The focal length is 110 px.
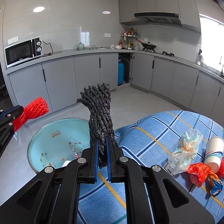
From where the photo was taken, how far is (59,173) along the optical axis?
6.3cm

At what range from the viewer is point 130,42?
2.214m

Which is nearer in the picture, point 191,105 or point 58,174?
point 58,174

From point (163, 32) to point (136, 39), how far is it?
0.750 m

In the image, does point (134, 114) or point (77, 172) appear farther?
point (134, 114)

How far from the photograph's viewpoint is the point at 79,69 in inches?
48.56

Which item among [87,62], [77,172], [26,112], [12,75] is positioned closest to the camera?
[77,172]

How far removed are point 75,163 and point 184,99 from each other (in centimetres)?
191.0

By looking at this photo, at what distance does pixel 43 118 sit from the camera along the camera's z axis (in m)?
1.173

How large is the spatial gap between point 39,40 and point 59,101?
82.0 centimetres

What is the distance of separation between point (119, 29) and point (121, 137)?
251.1 cm

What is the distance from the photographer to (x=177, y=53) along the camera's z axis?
5.395 ft

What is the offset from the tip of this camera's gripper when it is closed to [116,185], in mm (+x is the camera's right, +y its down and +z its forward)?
(24, 93, 29)

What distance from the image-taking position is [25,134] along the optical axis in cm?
95.9

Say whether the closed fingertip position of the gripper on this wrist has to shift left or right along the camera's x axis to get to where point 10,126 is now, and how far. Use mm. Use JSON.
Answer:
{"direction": "left", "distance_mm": 134}

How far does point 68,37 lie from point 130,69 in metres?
1.349

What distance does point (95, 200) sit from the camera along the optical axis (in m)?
0.137

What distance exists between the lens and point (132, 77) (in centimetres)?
210.6

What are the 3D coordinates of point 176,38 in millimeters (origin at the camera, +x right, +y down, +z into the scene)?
(1371, -1471, 1491)

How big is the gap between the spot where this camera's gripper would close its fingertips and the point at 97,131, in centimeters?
1.5

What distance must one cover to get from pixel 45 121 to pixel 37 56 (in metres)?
0.837

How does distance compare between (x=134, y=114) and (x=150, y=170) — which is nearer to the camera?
(x=150, y=170)

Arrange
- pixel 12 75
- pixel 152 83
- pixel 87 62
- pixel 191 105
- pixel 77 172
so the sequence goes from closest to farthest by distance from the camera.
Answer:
pixel 77 172 → pixel 12 75 → pixel 87 62 → pixel 191 105 → pixel 152 83

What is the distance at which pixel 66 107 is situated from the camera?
4.511 ft

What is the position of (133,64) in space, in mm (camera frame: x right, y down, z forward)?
(449, -941, 1935)

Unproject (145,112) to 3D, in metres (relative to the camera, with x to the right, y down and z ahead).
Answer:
(0.476, 0.005, 1.469)

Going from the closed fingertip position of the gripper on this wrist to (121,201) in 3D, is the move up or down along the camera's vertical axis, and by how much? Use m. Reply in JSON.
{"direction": "down", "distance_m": 0.110}
